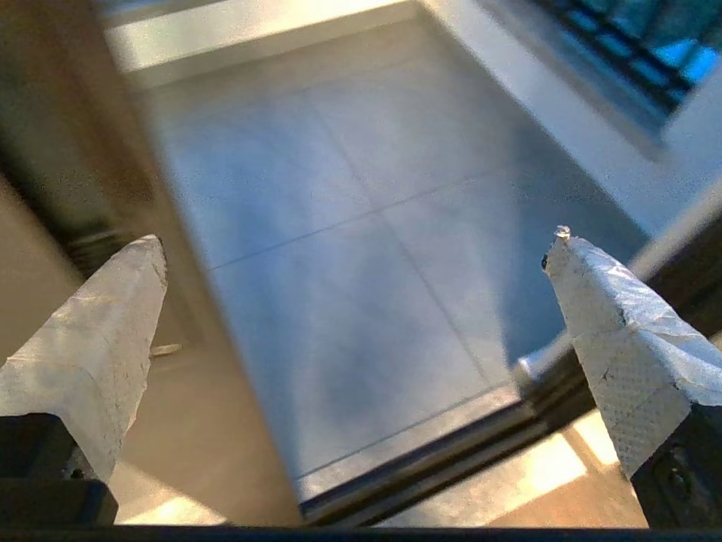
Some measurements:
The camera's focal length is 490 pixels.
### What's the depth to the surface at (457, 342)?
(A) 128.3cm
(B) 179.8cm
(A) 128.3cm

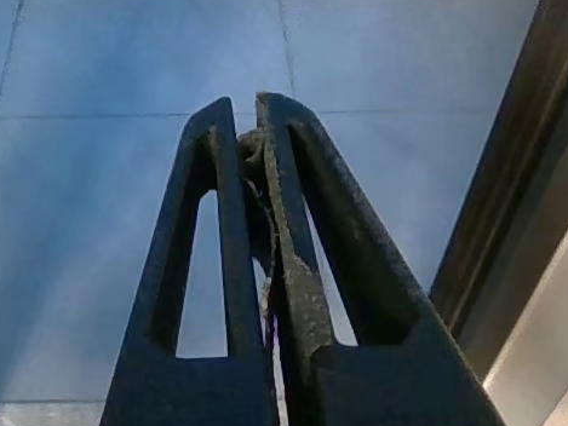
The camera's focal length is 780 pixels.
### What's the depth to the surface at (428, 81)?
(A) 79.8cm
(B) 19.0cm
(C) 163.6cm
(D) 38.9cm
(C) 163.6cm

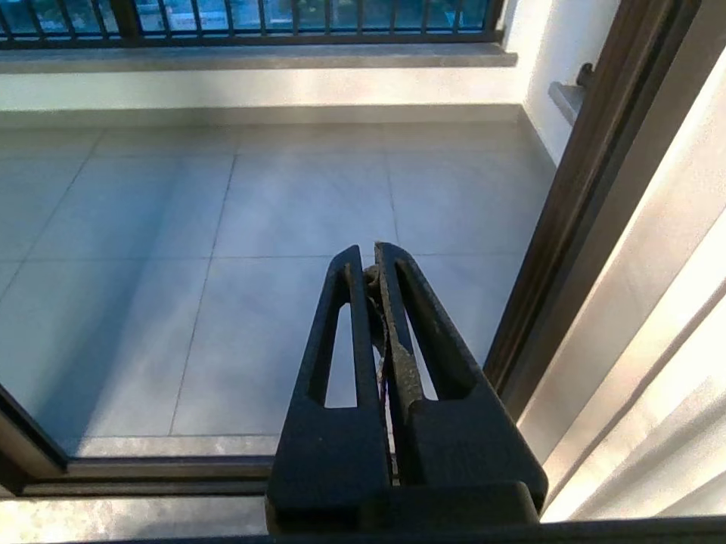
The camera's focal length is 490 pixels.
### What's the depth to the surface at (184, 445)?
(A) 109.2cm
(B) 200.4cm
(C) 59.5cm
(A) 109.2cm

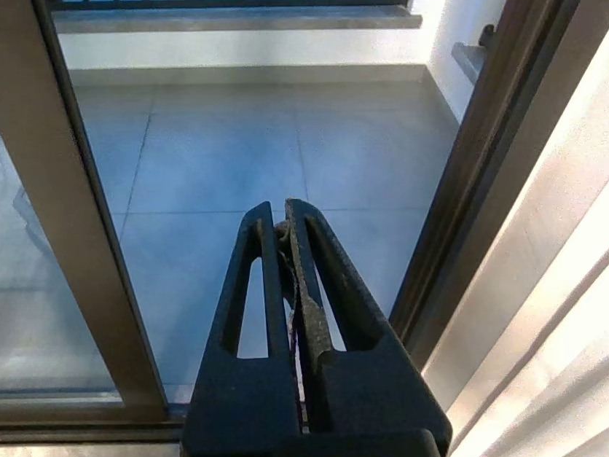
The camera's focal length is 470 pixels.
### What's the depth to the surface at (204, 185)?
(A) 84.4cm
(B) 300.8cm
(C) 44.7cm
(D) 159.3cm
(D) 159.3cm

